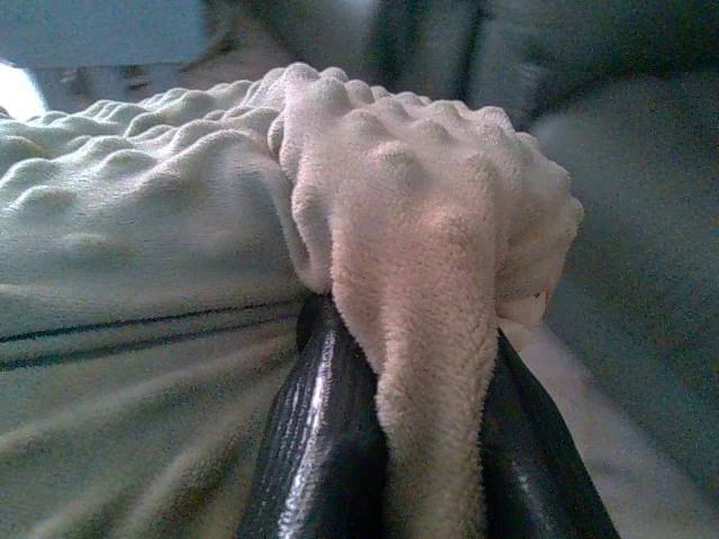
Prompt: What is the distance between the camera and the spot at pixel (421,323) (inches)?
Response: around 2.4 inches

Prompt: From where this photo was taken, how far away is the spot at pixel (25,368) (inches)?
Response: around 3.1 inches

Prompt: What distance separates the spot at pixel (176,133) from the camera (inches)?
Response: around 4.7 inches

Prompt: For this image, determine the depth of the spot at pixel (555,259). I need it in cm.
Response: around 12.5 centimetres

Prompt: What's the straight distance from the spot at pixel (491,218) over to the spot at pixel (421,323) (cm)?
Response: around 2.1 centimetres

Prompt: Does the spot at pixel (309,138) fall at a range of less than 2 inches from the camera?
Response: no

